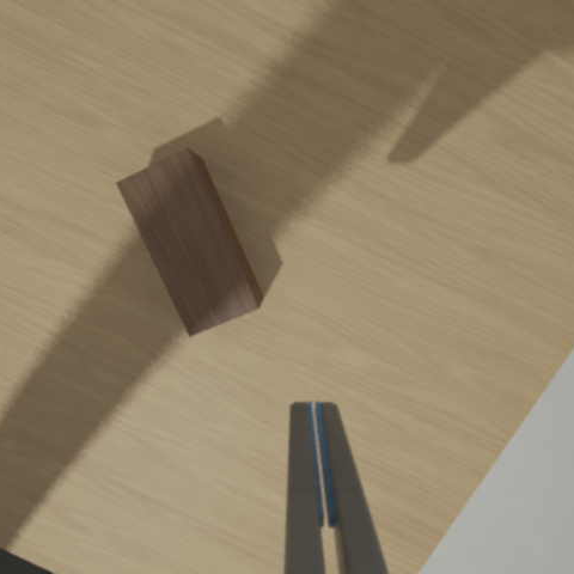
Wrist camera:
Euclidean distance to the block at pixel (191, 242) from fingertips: 0.13 meters
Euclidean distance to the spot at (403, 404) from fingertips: 0.16 meters
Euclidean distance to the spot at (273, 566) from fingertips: 0.24 meters
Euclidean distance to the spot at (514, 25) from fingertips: 0.25 meters
